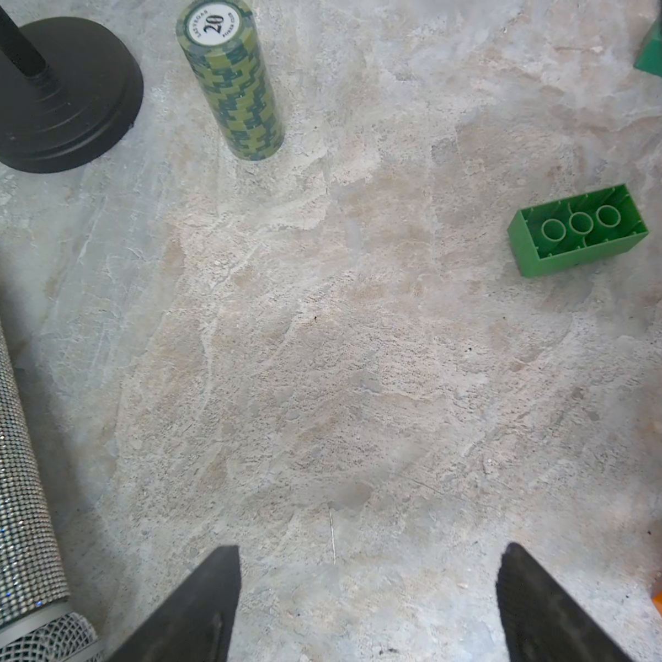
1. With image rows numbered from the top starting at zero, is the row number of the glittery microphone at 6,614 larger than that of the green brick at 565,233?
Yes
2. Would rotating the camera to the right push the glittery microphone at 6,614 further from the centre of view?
Yes
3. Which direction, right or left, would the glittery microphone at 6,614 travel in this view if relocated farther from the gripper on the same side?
Left
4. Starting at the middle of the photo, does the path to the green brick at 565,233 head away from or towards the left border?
Away from
